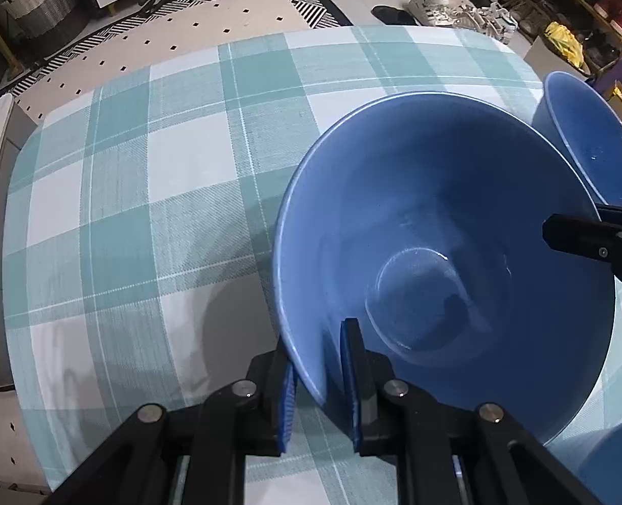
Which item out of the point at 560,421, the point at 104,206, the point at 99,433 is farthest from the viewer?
the point at 104,206

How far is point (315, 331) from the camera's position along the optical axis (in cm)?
11.8

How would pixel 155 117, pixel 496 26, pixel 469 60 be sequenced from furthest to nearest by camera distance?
1. pixel 496 26
2. pixel 469 60
3. pixel 155 117

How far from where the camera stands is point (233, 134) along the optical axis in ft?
0.80

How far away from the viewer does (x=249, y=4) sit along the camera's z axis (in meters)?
0.91

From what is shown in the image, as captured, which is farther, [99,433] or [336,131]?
[99,433]

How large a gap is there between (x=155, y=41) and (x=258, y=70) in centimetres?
98.0

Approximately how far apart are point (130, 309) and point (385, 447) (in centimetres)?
20.4

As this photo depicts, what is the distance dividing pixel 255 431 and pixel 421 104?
0.15m

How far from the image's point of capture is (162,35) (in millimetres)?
854

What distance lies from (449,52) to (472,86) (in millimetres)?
58

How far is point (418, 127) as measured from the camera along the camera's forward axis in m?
0.14

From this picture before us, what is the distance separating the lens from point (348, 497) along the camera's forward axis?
0.576 feet

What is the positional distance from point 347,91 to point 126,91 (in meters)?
0.23

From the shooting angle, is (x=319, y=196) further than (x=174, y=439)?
Yes

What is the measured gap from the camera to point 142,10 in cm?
89.5

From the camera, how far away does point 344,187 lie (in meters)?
0.14

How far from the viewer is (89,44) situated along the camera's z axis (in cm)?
85.4

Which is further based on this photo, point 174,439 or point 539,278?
point 539,278

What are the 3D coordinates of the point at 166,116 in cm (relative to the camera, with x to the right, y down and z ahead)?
(-13.4, -12.5, 24.6)

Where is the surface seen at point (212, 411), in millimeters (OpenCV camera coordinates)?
(-26, 41, 71)

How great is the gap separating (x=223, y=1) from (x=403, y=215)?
1.30 meters

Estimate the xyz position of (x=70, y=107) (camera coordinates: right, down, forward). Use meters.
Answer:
(-0.277, -0.163, 0.247)
